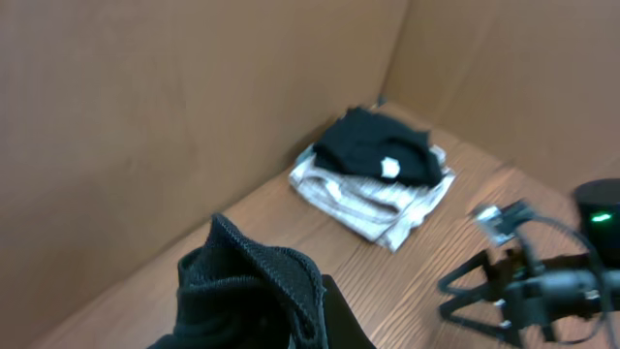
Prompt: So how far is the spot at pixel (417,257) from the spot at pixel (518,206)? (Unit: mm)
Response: The vector from the spot at pixel (417,257) to the spot at pixel (518,206) has a length of 326 millimeters.

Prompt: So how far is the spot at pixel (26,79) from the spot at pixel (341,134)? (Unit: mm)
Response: The vector from the spot at pixel (26,79) to the spot at pixel (341,134) has a length of 498 millimeters.

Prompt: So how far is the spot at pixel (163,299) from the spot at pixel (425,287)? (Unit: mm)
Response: The vector from the spot at pixel (163,299) to the spot at pixel (425,287) has a length of 475 millimeters.

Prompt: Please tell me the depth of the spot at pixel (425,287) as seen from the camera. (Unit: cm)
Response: From where the picture was taken, the spot at pixel (425,287) is about 59.5 centimeters away.

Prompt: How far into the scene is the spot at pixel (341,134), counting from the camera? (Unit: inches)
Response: Relative to the camera, the spot at pixel (341,134) sits at a depth of 26.0 inches.

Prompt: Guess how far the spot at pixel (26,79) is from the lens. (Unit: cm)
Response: The estimated depth of the spot at pixel (26,79) from the camera is 27.8 centimeters.

